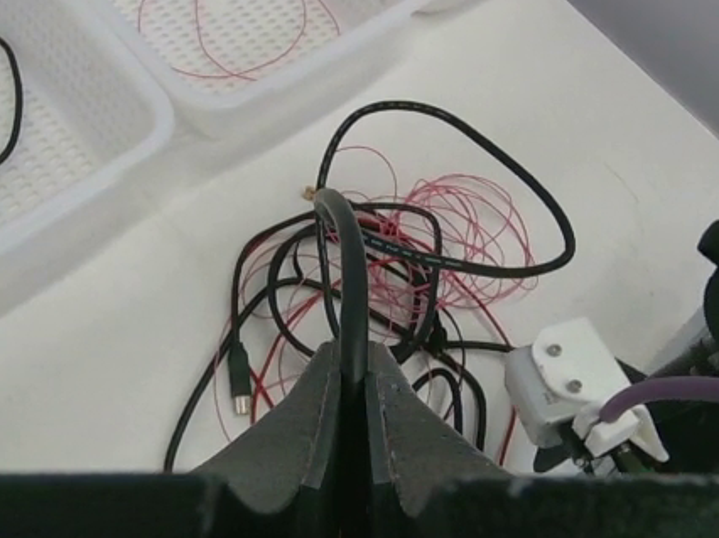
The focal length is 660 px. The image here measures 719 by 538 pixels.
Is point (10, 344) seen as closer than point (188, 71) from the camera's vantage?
Yes

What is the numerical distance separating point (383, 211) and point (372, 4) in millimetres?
204

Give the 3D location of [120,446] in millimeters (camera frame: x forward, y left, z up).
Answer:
(460, 167, -124)

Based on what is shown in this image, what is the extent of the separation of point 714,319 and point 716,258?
0.105ft

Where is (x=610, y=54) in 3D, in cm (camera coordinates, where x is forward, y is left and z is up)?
(71.2, -27.0, 23.1)

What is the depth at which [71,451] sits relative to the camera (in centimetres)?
45.2

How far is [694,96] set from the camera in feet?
2.47

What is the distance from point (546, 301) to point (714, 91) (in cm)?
36.2

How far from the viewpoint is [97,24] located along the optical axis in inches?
18.68

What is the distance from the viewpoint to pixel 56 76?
0.54 meters

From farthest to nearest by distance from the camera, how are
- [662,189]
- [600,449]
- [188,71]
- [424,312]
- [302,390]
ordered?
[662,189] > [188,71] > [424,312] > [600,449] > [302,390]

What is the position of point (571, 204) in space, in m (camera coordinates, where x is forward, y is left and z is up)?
(0.621, -0.199, 0.060)

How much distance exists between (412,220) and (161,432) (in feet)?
0.89

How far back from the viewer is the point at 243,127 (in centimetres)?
55.8

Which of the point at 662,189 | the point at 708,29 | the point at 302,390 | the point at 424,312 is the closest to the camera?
the point at 302,390

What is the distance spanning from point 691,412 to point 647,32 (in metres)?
0.58

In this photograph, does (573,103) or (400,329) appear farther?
(573,103)

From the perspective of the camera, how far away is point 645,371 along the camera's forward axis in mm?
567

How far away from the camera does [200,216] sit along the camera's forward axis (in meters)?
0.54

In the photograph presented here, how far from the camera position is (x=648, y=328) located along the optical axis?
0.58 m

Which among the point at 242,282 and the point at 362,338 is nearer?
the point at 362,338

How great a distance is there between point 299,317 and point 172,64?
0.26 metres

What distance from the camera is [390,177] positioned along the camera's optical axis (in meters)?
0.59
